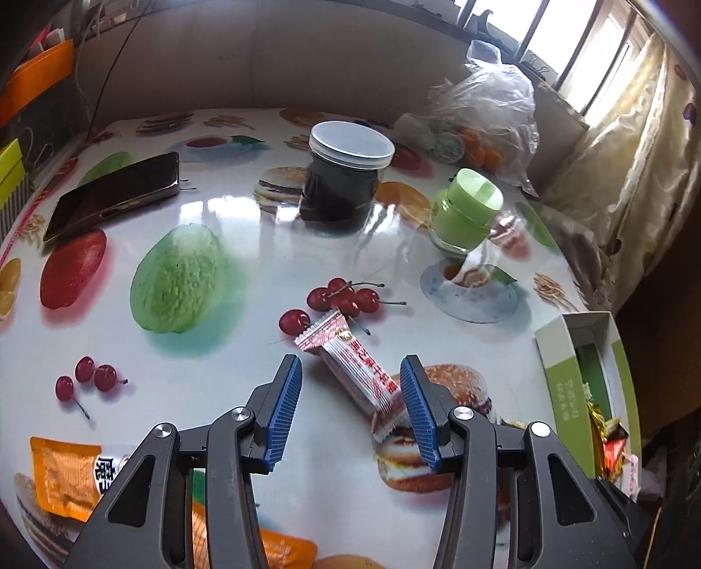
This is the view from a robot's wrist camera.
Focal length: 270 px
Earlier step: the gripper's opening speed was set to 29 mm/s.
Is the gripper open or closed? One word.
Open
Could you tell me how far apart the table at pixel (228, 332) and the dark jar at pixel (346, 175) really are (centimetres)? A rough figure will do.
That's roughly 14 cm.
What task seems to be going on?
Picking up a wrapped snack
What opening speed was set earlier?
The opening speed was set to 29 mm/s.
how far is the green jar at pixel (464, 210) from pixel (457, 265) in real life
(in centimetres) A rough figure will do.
About 5 cm, straight-line.
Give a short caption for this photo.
Gripper over a food-print tabletop
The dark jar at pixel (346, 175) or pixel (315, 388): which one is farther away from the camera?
That's the dark jar at pixel (346, 175).
